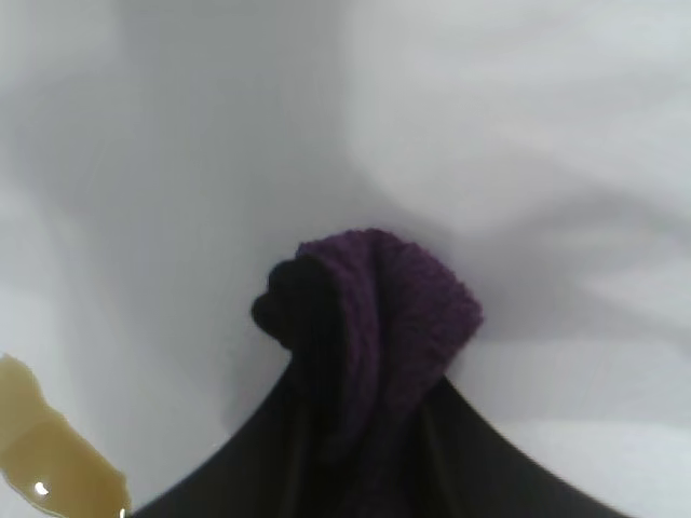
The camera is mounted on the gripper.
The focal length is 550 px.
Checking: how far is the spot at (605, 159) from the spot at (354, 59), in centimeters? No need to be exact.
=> Estimated: 5 centimeters.
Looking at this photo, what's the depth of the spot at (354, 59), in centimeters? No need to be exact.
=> It's 12 centimeters away.
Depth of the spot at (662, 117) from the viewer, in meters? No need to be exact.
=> Its depth is about 0.10 meters.
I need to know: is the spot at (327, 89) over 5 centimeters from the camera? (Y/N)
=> Y
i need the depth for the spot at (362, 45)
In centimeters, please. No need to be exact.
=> Maybe 12 centimeters.
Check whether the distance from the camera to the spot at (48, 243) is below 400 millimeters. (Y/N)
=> Y
